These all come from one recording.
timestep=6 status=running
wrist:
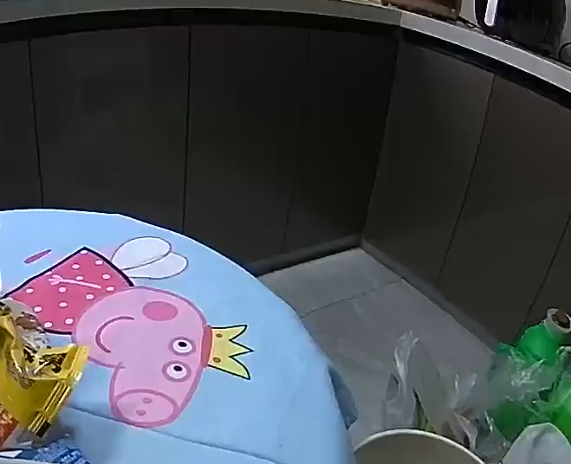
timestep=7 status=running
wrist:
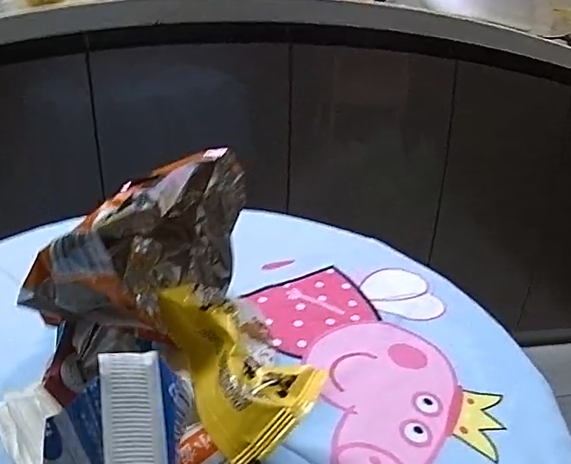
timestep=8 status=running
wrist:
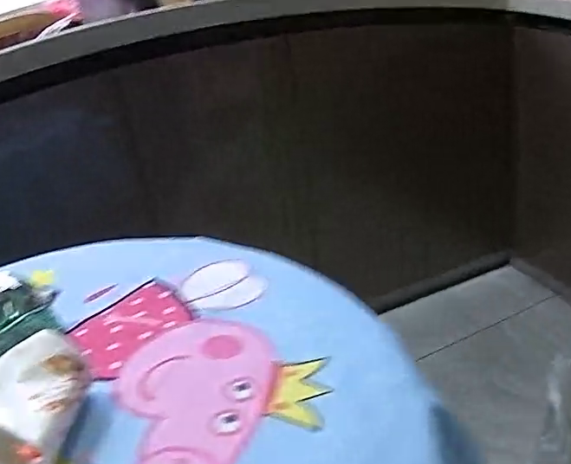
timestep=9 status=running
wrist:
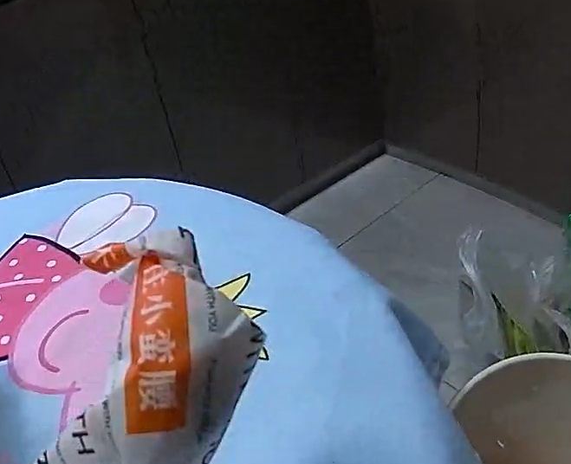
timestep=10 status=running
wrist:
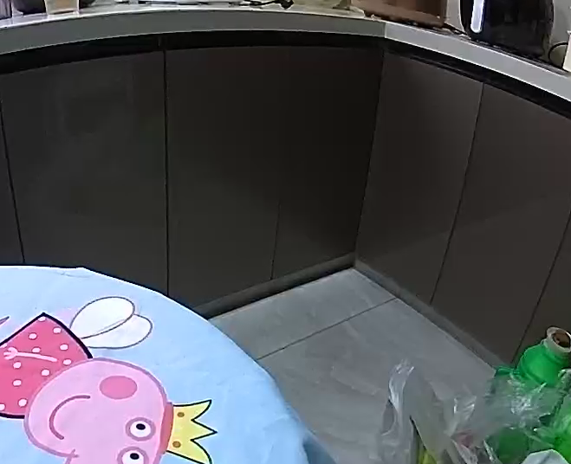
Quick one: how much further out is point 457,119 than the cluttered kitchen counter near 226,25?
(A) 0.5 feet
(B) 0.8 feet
B
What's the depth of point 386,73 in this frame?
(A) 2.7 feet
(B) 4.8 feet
B
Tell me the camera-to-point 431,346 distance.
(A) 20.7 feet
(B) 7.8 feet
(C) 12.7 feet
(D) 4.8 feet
D
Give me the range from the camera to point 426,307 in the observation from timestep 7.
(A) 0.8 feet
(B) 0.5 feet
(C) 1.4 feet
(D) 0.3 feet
C
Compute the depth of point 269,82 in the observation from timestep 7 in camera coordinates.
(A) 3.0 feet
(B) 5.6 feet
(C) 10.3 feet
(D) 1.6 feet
A
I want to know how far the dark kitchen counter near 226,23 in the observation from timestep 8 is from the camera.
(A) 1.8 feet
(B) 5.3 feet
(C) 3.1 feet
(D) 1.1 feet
C
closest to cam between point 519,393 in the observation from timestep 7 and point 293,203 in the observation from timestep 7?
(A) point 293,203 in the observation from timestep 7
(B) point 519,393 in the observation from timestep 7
B
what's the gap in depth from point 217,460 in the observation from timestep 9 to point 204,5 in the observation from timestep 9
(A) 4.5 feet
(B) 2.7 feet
B
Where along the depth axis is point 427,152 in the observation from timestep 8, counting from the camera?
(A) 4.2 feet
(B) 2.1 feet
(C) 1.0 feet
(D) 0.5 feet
A
